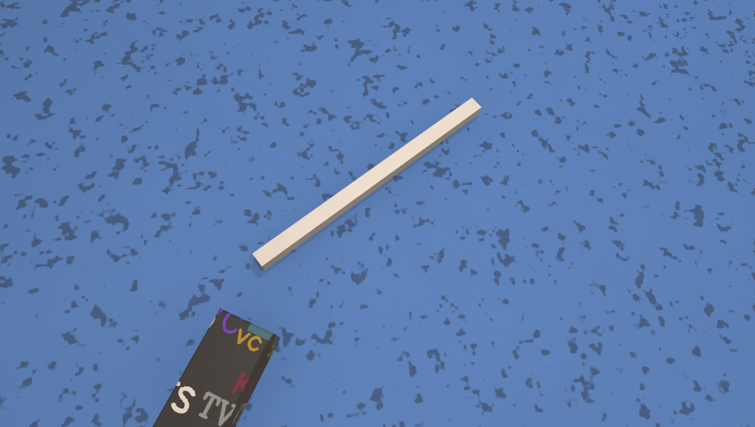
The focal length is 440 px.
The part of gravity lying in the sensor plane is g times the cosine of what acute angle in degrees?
69

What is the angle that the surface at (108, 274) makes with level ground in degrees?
0

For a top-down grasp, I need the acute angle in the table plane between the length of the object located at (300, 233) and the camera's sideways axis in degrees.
39

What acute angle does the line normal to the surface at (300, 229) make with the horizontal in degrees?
90

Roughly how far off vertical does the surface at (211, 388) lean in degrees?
90

